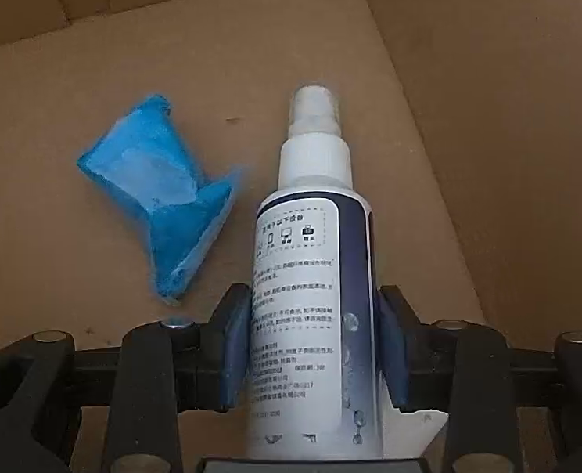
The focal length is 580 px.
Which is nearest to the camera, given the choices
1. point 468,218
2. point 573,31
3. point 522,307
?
point 573,31

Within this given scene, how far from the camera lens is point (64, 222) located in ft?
0.611

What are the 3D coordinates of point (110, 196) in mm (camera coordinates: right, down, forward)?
(-60, -12, 189)

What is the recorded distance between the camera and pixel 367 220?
143 mm

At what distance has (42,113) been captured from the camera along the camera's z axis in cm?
19.1

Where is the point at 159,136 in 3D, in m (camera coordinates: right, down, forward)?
(-0.039, -0.029, 0.168)

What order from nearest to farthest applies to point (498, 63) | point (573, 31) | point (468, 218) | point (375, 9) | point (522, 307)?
point (573, 31)
point (498, 63)
point (522, 307)
point (468, 218)
point (375, 9)

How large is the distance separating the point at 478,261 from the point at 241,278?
0.077 metres

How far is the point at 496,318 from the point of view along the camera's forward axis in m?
0.183

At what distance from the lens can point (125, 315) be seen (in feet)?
0.602

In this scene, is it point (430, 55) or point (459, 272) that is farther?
point (459, 272)

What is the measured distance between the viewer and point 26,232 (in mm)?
184

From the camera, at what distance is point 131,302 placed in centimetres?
18.4

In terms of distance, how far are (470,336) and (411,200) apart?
0.111m

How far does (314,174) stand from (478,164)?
5.2cm

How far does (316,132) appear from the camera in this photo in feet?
0.513

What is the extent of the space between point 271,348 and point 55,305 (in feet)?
0.309

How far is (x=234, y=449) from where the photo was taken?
0.590ft

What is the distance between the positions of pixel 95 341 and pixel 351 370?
0.098 m

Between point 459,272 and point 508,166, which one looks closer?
point 508,166

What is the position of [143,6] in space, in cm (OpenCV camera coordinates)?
(-5.6, -8.4, 20.2)

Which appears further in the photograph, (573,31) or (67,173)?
(67,173)

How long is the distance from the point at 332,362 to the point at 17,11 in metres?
0.158
